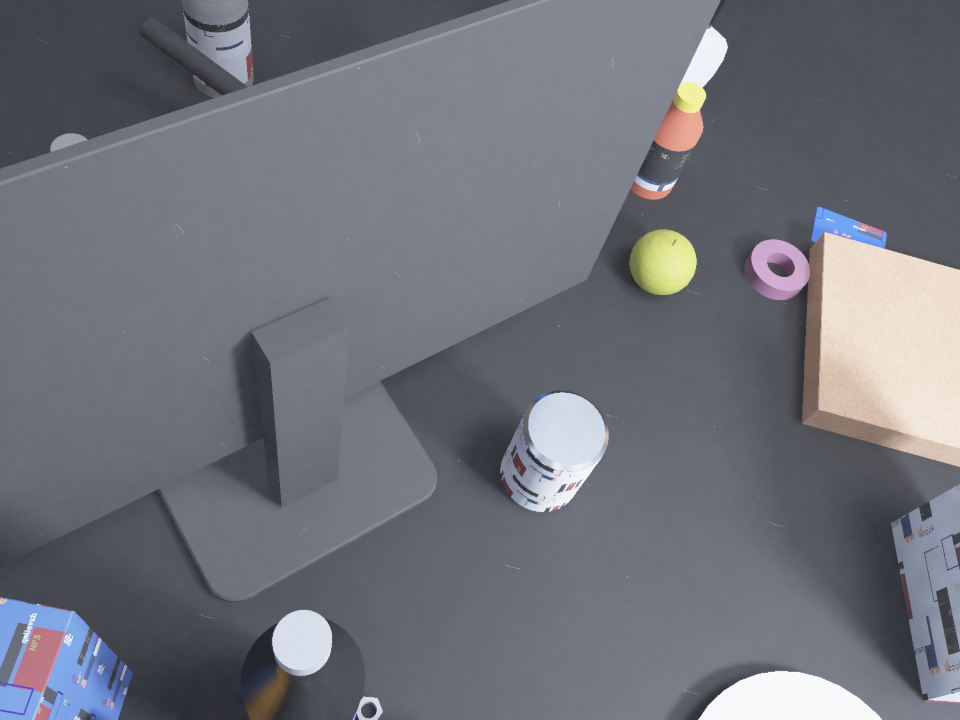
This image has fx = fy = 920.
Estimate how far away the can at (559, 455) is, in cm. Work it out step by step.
Physical size ~ 6.9 cm
Edge pixels: (517, 428), (587, 474)
Apparent size = sqrt((587 - 517)**2 + (474 - 428)**2) = 84 px
Depth = focal length * physical size / apparent size = 920 * 6.9 / 84 = 75.6 cm
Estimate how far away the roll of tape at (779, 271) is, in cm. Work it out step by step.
Physical size ~ 6.6 cm
Edge pixels: (752, 251), (801, 288)
Apparent size = sqrt((801 - 752)**2 + (288 - 251)**2) = 61 px
Depth = focal length * physical size / apparent size = 920 * 6.6 / 61 = 99.5 cm
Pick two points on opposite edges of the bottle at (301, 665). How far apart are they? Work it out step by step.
Physical size ~ 7.2 cm
Edge pixels: (243, 665), (363, 665)
Apparent size = 363 - 243 = 120 px
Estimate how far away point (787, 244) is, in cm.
102.2
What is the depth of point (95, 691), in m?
0.630
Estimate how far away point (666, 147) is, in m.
0.973
